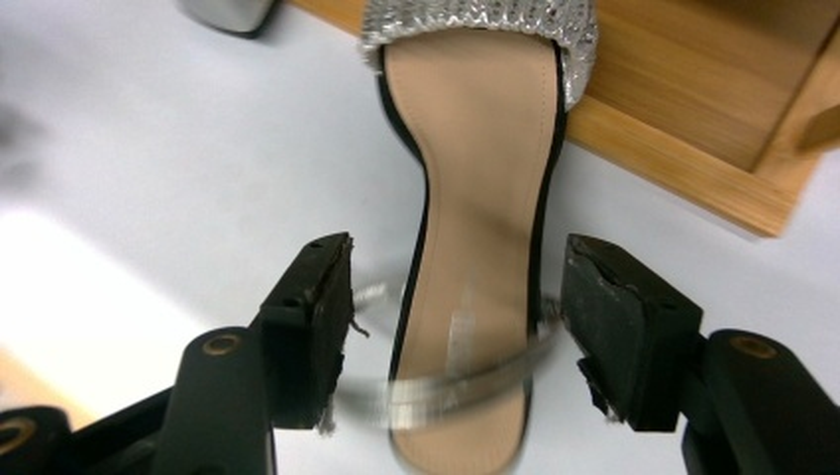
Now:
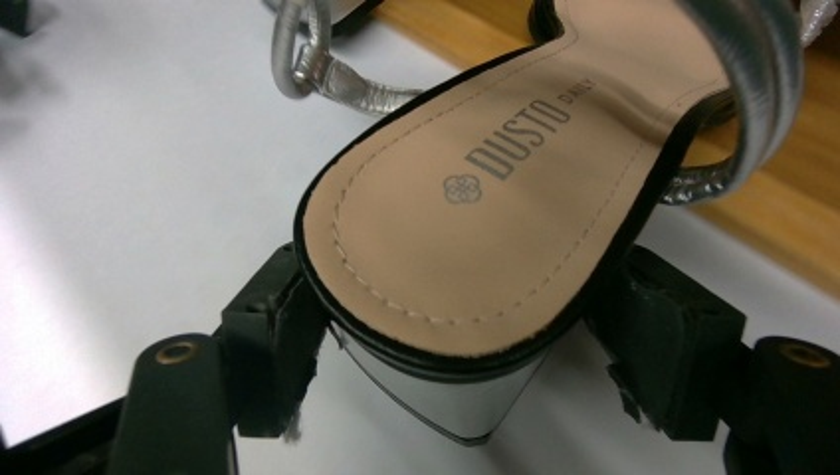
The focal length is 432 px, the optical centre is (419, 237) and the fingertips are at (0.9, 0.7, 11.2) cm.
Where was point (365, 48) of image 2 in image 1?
[284, 34]
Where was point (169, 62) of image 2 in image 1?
[125, 81]
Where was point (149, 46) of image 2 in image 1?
[100, 70]
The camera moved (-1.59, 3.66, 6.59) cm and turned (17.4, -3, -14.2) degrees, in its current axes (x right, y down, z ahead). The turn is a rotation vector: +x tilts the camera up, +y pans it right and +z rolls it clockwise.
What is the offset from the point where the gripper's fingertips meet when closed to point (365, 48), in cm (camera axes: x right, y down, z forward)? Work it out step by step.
Match in image 1: (284, 34)
Lens distortion: small
Without the rotation = (284, 34) rotated by (-17.4, 3, 14.2) degrees = (353, 158)
Disparity in y = 158 - 48 = 110 px
Pixels from centre = 158 - 237 = -79 px
Depth = (focal length * move down - pixels from centre * move ahead) / disparity = (432 * 3.66 - (-79) * 6.59) / 110 = (1581.12 - (-520.61)) / 110 = 2101.73 / 110 = 19.1 cm
Right of the camera = (x - centre x) * depth / focal length = (365 - 419) * 19.1 / 432 = -2.4 cm
Down from the camera = (y - centre y) * depth / focal length = (48 - 237) * 19.1 / 432 = -8.4 cm
Offset = (right, down, depth) - fingertips = (-2.4, -8.4, 19.1) - (0.9, 0.7, 11.2) = (-3.3, -9.1, 7.9) cm
Between the fingers? no
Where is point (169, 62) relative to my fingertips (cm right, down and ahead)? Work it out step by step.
Match in image 1: (125, 81)
Lens distortion: small
Without the rotation = (125, 81) rotated by (-17.4, 3, 14.2) degrees = (204, 163)
Disparity in y = 163 - 62 = 101 px
Pixels from centre = 163 - 237 = -74 px
Depth = (focal length * move down - pixels from centre * move ahead) / disparity = (432 * 3.66 - (-74) * 6.59) / 101 = (1581.12 - (-487.66)) / 101 = 2068.78 / 101 = 20.5 cm
Right of the camera ~ -12.0 cm
Down from the camera ~ -8.4 cm
Offset = (right, down, depth) - fingertips = (-12.0, -8.4, 20.5) - (0.9, 0.7, 11.2) = (-12.9, -9.1, 9.3) cm
Between the fingers? no
